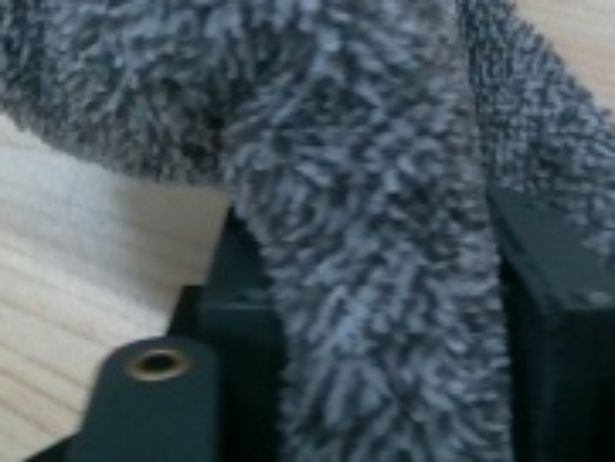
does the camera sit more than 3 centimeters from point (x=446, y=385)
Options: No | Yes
Yes

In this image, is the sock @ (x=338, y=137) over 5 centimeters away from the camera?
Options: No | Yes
Yes

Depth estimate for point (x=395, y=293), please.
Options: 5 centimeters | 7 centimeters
7 centimeters

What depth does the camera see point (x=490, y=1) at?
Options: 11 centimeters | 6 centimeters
11 centimeters

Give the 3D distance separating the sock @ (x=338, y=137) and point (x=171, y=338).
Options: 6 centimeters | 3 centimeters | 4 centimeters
3 centimeters

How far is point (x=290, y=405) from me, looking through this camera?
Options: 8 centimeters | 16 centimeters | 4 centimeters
8 centimeters

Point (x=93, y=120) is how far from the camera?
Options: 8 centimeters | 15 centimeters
8 centimeters

